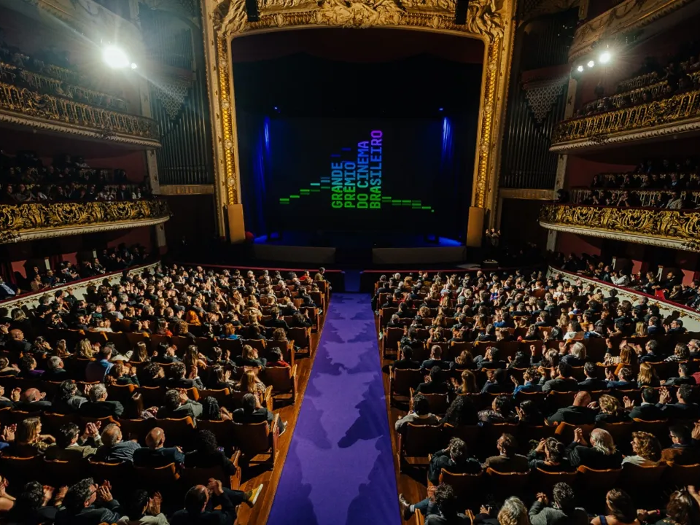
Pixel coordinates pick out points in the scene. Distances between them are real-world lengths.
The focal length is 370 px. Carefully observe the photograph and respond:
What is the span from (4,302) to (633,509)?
11604 mm

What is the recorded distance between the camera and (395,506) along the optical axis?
3.98m

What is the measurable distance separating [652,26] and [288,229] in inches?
621

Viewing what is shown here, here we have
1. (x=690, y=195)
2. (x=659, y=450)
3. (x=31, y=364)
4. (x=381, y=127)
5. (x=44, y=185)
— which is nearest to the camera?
(x=659, y=450)

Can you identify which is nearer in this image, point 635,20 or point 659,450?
point 659,450

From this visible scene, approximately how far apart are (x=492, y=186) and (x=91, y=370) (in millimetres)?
15328

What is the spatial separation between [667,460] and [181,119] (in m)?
17.6

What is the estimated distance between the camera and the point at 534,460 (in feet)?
11.4

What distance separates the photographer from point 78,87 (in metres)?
12.0

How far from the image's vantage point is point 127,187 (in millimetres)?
13618

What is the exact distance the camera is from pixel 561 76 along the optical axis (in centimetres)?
1405

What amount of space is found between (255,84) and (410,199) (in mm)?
8857

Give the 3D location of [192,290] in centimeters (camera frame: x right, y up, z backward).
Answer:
(-385, -69, -919)

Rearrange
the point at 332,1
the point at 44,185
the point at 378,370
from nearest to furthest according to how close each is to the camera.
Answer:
the point at 378,370
the point at 44,185
the point at 332,1

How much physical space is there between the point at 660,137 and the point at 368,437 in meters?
11.3

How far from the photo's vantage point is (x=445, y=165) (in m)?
18.6

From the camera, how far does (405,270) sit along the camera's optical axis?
43.3 feet

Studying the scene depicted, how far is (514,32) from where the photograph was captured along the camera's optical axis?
14370 mm

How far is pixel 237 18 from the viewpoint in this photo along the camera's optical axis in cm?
1422

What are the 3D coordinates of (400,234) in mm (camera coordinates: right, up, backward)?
(2652, 1454, -19375)

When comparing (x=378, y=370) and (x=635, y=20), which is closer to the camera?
(x=378, y=370)

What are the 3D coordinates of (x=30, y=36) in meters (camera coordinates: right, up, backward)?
(-9.97, 7.06, -11.76)

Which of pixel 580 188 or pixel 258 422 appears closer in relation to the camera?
pixel 258 422
